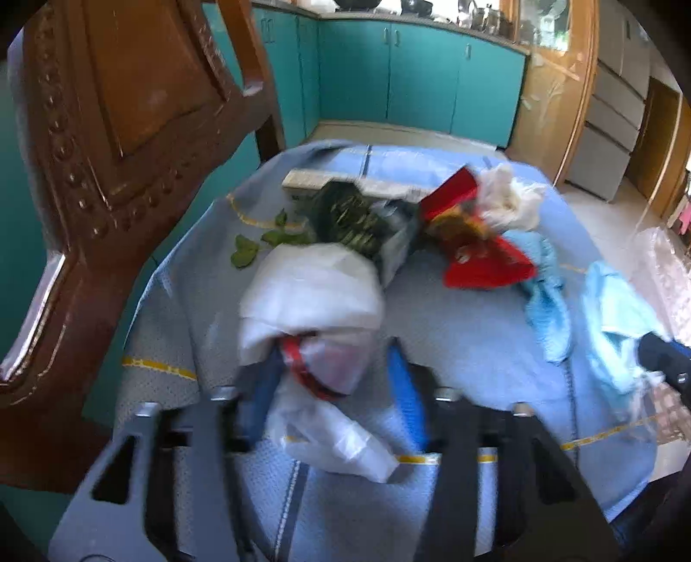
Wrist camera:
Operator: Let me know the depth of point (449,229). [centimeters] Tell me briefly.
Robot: Point (449,229) has a depth from the camera of 14.5 centimeters.
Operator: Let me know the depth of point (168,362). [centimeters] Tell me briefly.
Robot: Point (168,362) has a depth from the camera of 11.3 centimeters.
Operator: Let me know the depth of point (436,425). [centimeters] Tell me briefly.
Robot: Point (436,425) has a depth from the camera of 6.4 centimeters.
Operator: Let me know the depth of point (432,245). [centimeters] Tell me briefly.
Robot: Point (432,245) has a depth from the camera of 19.4 centimeters.
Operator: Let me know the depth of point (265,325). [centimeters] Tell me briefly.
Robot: Point (265,325) has a depth from the camera of 9.7 centimeters.
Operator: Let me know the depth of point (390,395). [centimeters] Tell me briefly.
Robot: Point (390,395) has a depth from the camera of 12.6 centimeters.
